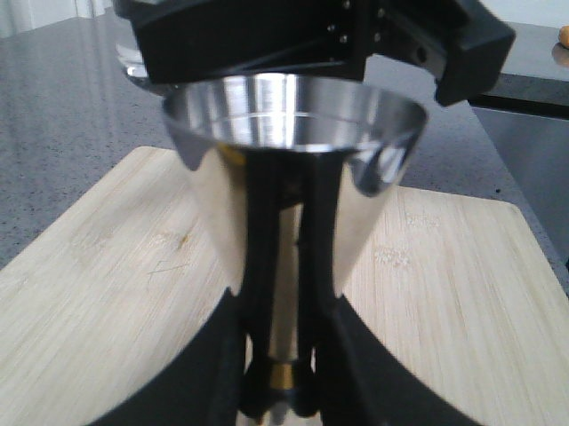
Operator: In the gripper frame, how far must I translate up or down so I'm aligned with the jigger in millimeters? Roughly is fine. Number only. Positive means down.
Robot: -55
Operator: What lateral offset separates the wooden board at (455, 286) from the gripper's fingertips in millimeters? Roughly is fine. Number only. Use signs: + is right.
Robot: 91
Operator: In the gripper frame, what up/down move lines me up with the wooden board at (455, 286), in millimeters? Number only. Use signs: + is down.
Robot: 53
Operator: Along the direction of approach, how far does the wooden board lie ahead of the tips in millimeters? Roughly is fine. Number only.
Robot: 100
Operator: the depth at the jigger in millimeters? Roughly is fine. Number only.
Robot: 60
